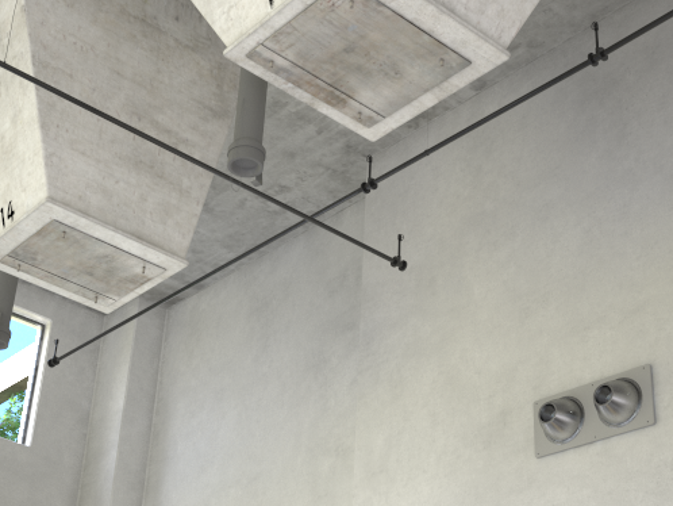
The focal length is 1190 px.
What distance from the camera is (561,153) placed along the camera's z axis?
33.2ft

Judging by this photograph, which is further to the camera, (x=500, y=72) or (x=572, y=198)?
(x=500, y=72)

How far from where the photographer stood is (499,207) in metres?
10.4

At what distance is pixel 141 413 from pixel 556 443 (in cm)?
679

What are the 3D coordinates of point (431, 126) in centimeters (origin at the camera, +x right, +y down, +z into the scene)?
(90, -120, 1164)

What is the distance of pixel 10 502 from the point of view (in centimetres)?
1355

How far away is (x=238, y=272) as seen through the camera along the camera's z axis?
560 inches

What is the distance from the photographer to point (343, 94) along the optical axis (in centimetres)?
714

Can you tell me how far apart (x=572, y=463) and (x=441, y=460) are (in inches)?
52.6

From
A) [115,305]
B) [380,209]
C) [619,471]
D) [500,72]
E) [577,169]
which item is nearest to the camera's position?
[619,471]

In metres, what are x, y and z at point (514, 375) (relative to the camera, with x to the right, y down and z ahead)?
(1.40, 0.98, 9.54)

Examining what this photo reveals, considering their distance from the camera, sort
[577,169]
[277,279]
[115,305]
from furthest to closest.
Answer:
1. [277,279]
2. [577,169]
3. [115,305]

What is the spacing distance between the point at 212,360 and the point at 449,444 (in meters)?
4.79

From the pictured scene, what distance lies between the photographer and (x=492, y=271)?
401 inches

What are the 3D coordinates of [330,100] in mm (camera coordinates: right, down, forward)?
(-43, -901, 7194)

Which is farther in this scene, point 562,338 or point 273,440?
point 273,440

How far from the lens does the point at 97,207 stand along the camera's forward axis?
8.32 meters

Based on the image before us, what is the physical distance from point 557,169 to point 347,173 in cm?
294

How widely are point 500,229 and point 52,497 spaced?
680 cm

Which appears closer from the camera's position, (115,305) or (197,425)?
(115,305)

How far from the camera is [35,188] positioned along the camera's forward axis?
26.9ft

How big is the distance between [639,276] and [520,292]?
3.71ft

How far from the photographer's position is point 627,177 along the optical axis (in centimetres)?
947
